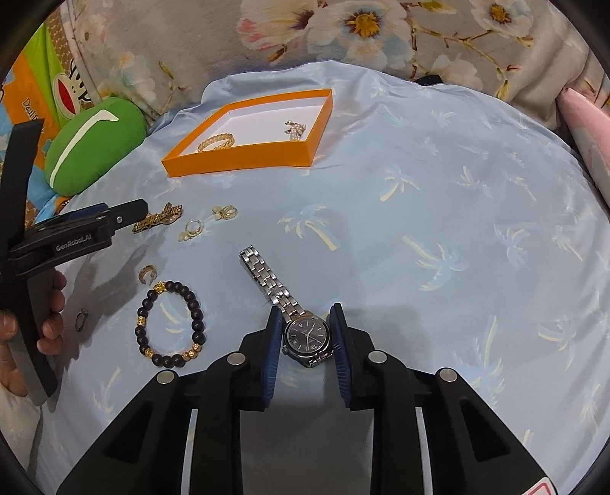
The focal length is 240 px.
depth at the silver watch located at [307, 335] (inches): 4.5
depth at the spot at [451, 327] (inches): 4.4
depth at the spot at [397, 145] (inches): 9.6
